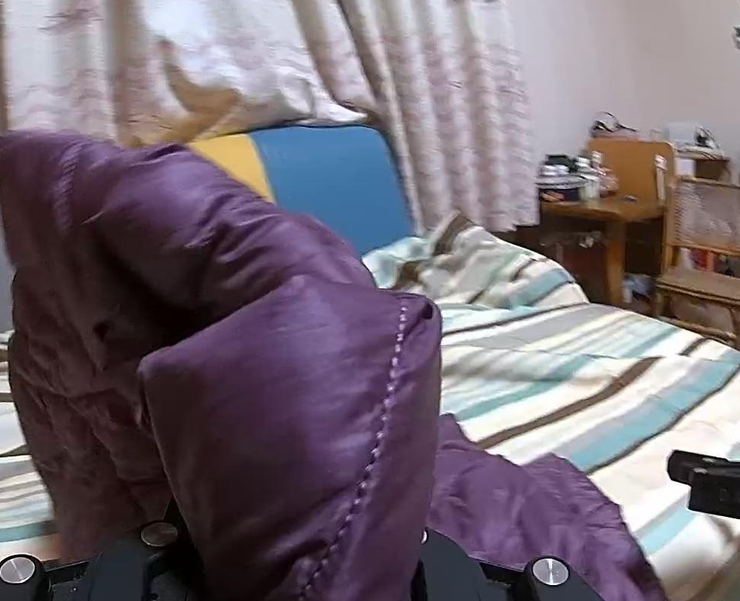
Looking at point 543,153 and point 531,458, what sits nearer the lens is point 531,458.
Between point 580,139 and point 418,515, the nearer to the camera turns out to be point 418,515.
Measured from the camera, the farther of point 293,186 and point 468,134 is point 468,134.
Point 226,589 is at a depth of 6.5 cm.
The Euclidean distance from point 531,458 to point 418,515 measures 34.0 cm.
The actual distance between point 580,139 and point 293,186 is close to 158.1 cm.
